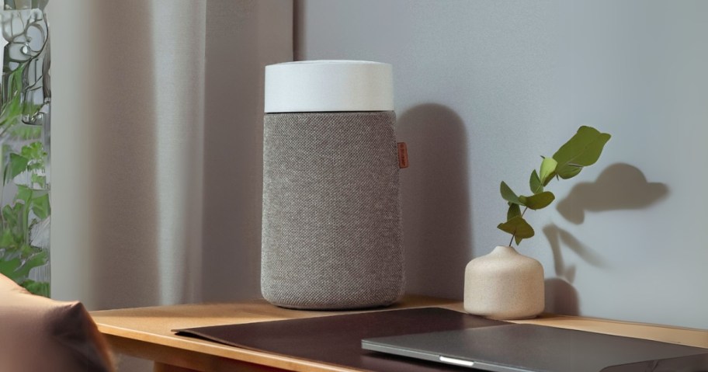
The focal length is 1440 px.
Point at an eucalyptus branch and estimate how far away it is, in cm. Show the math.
Location: (546, 172)
Edges: (501, 229), (598, 131)
Span in the image = √((598 − 501)² + (229 − 131)²) = 138 px
Real span ≈ 15.3 cm
Distance = focal length × real span ÷ span in the image = 1440 × 15.3 ÷ 138 = 159.7 cm
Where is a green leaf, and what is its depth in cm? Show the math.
Location: (580, 151)
Edges: (556, 173), (605, 133)
Span in the image = √((605 − 556)² + (173 − 133)²) = 63 px
Real span ≈ 7.1 cm
Distance = focal length × real span ÷ span in the image = 1440 × 7.1 ÷ 63 = 162.3 cm
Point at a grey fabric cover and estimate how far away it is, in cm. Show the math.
Location: (331, 210)
Edges: (329, 112), (332, 308)
Span in the image = √((332 − 329)² + (308 − 112)²) = 196 px
Real span ≈ 22.8 cm
Distance = focal length × real span ÷ span in the image = 1440 × 22.8 ÷ 196 = 167.5 cm
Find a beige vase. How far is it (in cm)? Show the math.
Location: (504, 285)
Edges: (465, 283), (543, 287)
Span in the image = √((543 − 465)² + (287 − 283)²) = 78 px
Real span ≈ 8.6 cm
Distance = focal length × real span ÷ span in the image = 1440 × 8.6 ÷ 78 = 158.8 cm
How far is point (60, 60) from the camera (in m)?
1.731
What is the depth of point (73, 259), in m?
1.749
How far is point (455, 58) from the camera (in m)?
1.780
